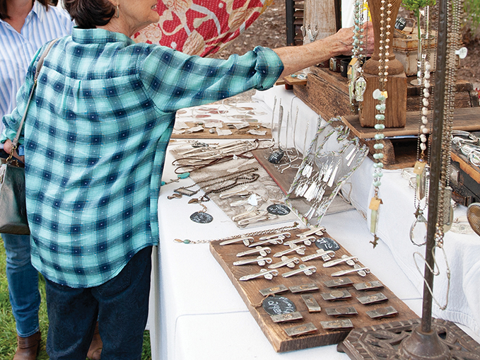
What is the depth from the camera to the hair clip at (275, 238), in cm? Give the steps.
Edges: (258, 243), (290, 236)
True size across the view: about 9.5 cm
Size in pixels = sqrt((290 - 258)^2 + (243 - 236)^2) = 33 px
Focal length: about 590 px
Distance from the camera = focal length * true size / size in pixels = 590 * 9.5 / 33 = 169.8 cm
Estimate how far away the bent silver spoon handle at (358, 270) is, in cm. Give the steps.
Edges: (332, 273), (369, 273)
True size across the view: about 9.5 cm
Size in pixels = 369 - 332 = 37 px
Distance from the camera = focal length * true size / size in pixels = 590 * 9.5 / 37 = 151.5 cm
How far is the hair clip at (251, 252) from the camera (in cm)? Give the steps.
Edges: (237, 253), (270, 252)
True size across the view: about 9.1 cm
Size in pixels = sqrt((270 - 237)^2 + (253 - 252)^2) = 33 px
Distance from the camera = focal length * true size / size in pixels = 590 * 9.1 / 33 = 162.7 cm
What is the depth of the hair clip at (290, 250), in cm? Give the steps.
Edges: (274, 254), (304, 250)
True size across the view: about 8.6 cm
Size in pixels = sqrt((304 - 274)^2 + (254 - 250)^2) = 30 px
Distance from the camera = focal length * true size / size in pixels = 590 * 8.6 / 30 = 169.1 cm
